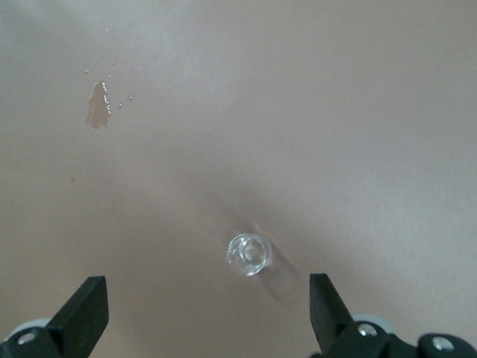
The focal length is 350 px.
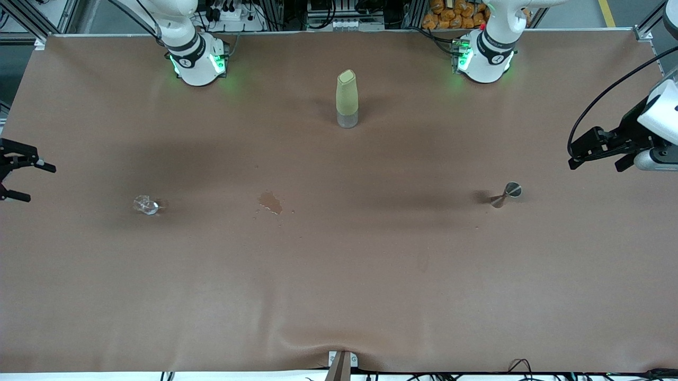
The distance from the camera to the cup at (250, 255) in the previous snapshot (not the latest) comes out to 19.0 inches.
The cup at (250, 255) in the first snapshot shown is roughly 2.7 inches across.
